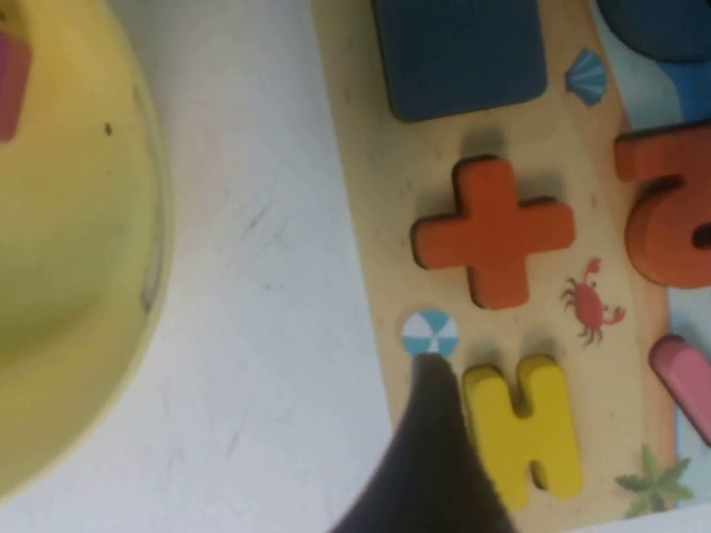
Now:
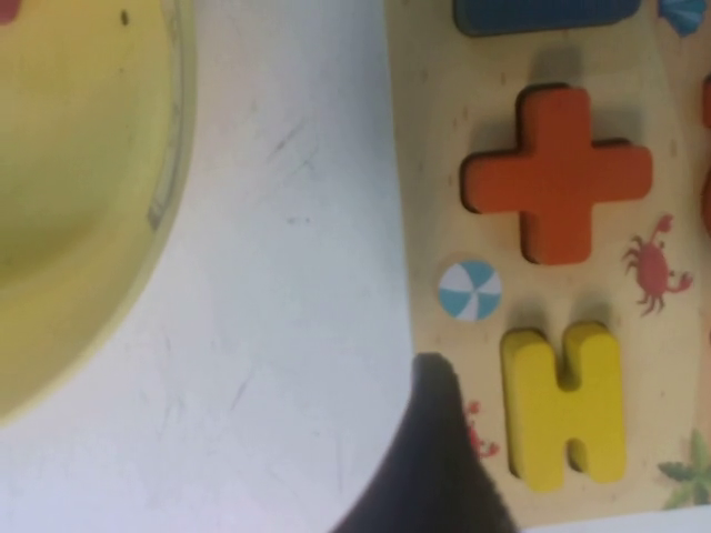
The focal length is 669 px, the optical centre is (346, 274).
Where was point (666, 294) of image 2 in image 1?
[603, 327]
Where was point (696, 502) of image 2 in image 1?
[653, 509]
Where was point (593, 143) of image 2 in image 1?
[520, 203]
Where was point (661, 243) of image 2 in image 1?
[593, 283]
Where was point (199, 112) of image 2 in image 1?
[180, 202]
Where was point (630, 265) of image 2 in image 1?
[568, 304]
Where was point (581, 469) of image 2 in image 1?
[544, 487]
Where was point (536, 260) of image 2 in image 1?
[484, 305]
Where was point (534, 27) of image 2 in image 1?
[460, 110]
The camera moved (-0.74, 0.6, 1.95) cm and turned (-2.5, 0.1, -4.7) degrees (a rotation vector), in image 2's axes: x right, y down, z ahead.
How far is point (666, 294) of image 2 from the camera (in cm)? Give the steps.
In image 1: (603, 327)
Lens distortion: small
With the camera's turn undone = (603, 327) rotated by (2.5, -0.1, 4.7) degrees = (597, 318)
Shift in x = 597 - 666 = -69 px
Pixels from centre = 597 - 346 = 251 px
Depth = (focal length · move right - pixels from centre · move ahead) / shift = (669 · (-0.74) - 251 · 1.95) / (-69) = (-495.06 - 489.45) / (-69) = -984.51 / (-69) = 14.3 cm
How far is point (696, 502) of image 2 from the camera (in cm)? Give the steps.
In image 1: (653, 509)
Lens distortion: small
With the camera's turn undone = (653, 509) rotated by (2.5, -0.1, 4.7) degrees = (628, 500)
Shift in x = 628 - 696 = -68 px
Pixels from centre = 628 - 346 = 282 px
Depth = (focal length · move right - pixels from centre · move ahead) / shift = (669 · (-0.74) - 282 · 1.95) / (-68) = (-495.06 - 549.9) / (-68) = -1044.96 / (-68) = 15.4 cm
